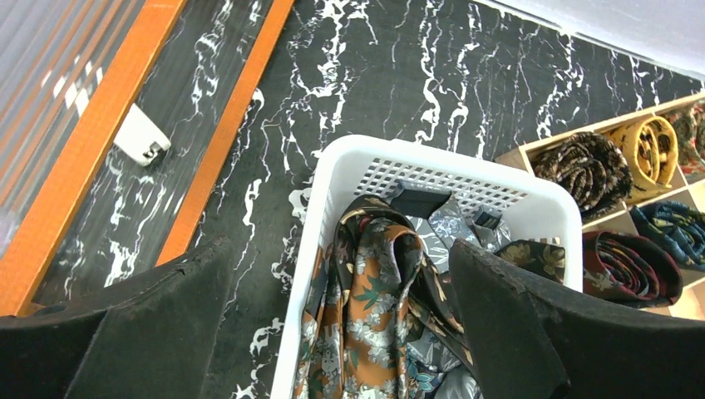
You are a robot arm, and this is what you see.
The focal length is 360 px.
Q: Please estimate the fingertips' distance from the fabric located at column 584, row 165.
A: Approximately 16.2in.
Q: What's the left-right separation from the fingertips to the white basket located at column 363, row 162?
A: 0.7in right.
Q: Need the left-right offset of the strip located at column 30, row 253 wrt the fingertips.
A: 7.1in left.
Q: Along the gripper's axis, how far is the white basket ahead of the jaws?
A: Approximately 6.2in.
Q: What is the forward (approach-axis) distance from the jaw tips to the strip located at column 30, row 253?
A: Approximately 1.0in.
